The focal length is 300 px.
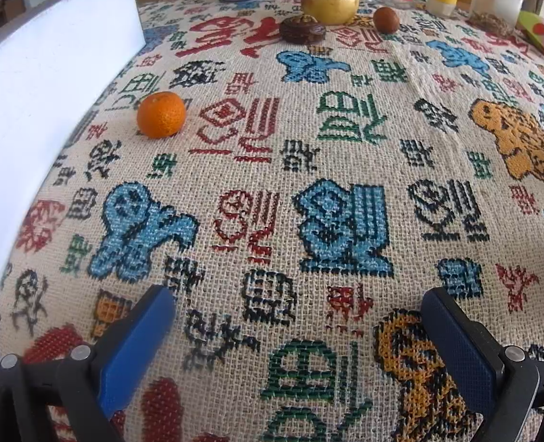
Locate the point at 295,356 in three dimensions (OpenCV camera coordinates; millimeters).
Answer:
(8, 50, 102)

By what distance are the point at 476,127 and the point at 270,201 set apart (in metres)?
0.157

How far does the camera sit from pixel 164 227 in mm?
137

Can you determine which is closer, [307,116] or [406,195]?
[406,195]

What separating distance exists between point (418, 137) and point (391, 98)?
0.145 ft

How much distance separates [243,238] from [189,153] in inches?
2.60

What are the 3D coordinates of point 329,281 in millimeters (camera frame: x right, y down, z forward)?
(23, 25, 117)

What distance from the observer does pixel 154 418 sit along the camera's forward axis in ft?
0.293

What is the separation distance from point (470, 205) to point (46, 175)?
267 millimetres

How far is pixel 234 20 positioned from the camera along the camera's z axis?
294 millimetres

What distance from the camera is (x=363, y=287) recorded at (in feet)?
0.375

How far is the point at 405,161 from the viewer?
151mm

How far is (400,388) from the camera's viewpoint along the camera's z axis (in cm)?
9.0

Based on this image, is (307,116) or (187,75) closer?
(307,116)

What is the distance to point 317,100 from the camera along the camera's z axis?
0.186 meters

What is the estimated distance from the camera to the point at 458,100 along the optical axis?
0.600 ft

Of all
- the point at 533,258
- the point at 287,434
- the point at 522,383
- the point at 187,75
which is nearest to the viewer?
the point at 522,383

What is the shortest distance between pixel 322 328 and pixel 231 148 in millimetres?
108

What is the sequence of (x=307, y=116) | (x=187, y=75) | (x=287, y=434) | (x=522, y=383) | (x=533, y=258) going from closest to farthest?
(x=522, y=383), (x=287, y=434), (x=533, y=258), (x=307, y=116), (x=187, y=75)

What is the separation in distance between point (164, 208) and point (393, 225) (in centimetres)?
11.1

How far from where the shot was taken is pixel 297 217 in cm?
13.5

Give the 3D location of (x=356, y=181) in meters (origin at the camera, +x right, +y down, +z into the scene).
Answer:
(0.042, -0.020, 0.145)
